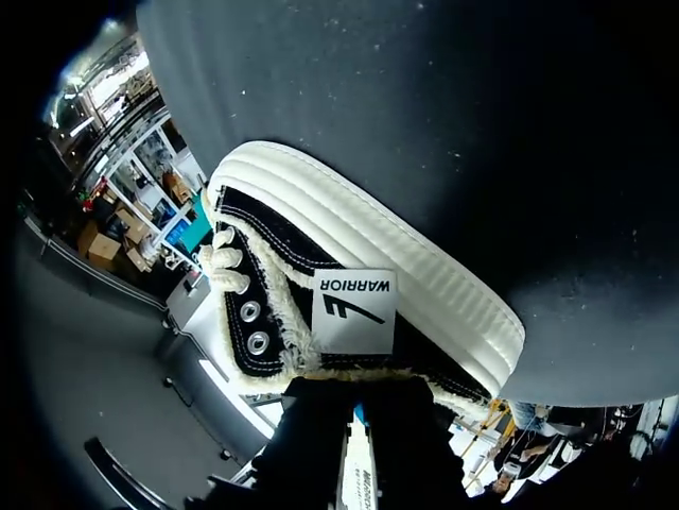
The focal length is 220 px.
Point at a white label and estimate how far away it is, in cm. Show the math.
Position in the image: (354, 300)
Opposite edges: (312, 311), (395, 311)
Apparent span = 395 - 312 = 83 px
Real span: about 3.2 cm
Distance from the camera = focal length * real span / apparent span = 220 * 3.2 / 83 = 8.5 cm
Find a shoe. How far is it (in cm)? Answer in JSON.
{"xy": [289, 218], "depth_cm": 9.8}
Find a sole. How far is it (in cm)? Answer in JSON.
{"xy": [456, 310], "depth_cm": 7.5}
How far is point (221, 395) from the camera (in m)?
2.324
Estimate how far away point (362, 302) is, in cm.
8.2
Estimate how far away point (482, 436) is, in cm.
194.4
